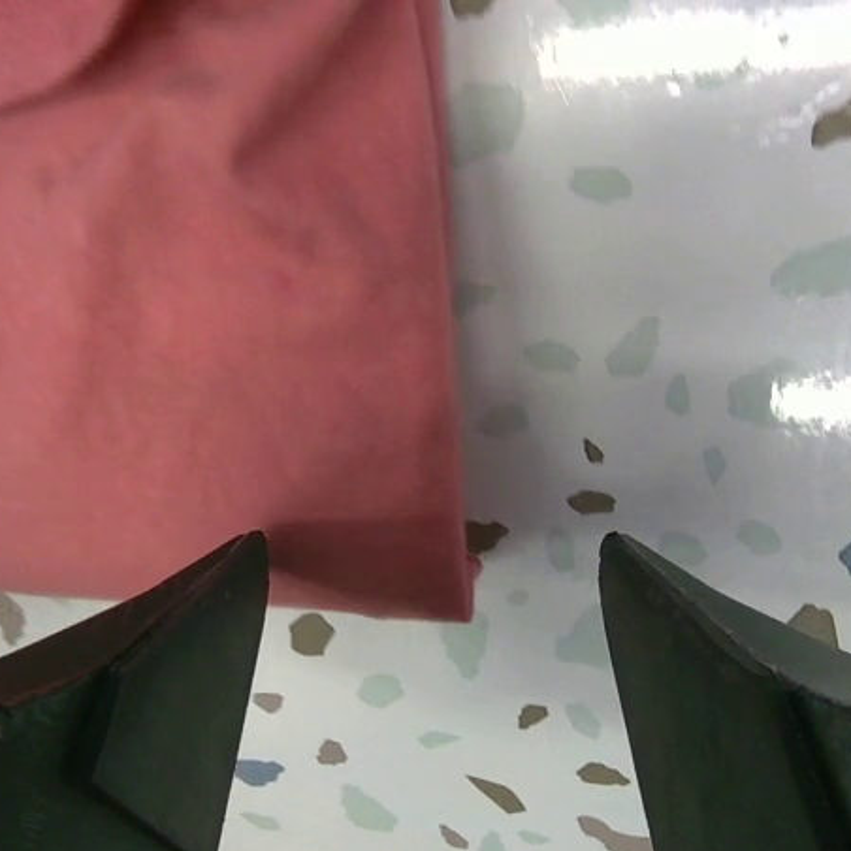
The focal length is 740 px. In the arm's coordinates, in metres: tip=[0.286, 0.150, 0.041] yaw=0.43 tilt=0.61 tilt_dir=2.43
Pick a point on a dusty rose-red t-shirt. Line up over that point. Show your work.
Dusty rose-red t-shirt: pixel (136, 324)
Going straight down, the gripper lands at: (441, 539)
Offset right in the picture ≈ -0.065 m
Offset up in the picture ≈ 0.043 m
Picture right, in the arm's axes = (cos(yaw), sin(yaw)) = (cos(0.43), sin(0.43)) = (0.909, 0.417)
Picture up, in the arm's axes = (-sin(yaw), cos(yaw)) = (-0.417, 0.909)
Move = offset right × picture right + offset up × picture up = -0.065 × (0.909, 0.417) + 0.043 × (-0.417, 0.909) = (-0.077, 0.012) m
Goal = tip + move = (0.286, 0.150) + (-0.077, 0.012) = (0.209, 0.162) m
Length of the move = √((-0.077)² + 0.012²) = 0.078 m
Lined up to begin with (within 0.02 m)? 0.078 ≥ 0.02, so no
